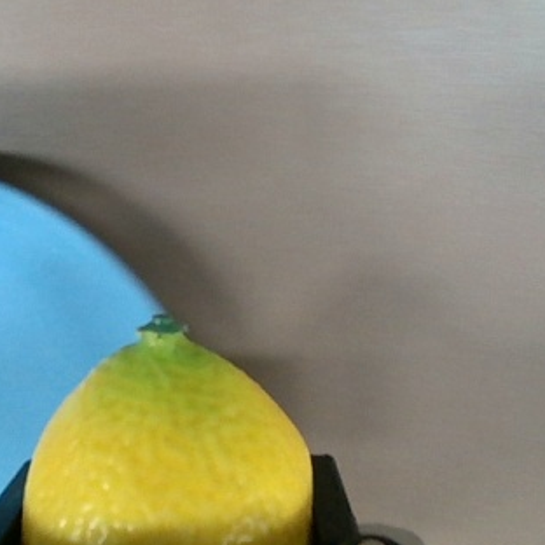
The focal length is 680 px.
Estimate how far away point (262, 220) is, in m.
0.208
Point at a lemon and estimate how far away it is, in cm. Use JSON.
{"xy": [170, 486], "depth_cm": 11.2}
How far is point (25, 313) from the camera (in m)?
0.212
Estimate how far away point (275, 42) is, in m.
0.196
